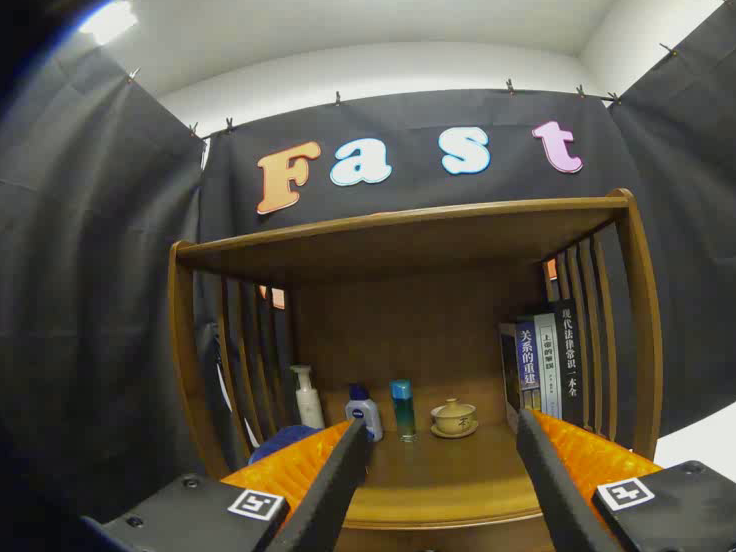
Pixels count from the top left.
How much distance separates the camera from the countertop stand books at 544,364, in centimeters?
Depth: 42.5 centimeters.
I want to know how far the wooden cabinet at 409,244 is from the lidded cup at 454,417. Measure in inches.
That's roughly 14.2 inches.
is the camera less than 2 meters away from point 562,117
yes
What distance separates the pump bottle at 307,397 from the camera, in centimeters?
About 59.0 centimeters from the camera.
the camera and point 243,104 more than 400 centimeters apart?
no
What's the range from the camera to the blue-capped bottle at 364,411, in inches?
Depth: 22.3 inches.
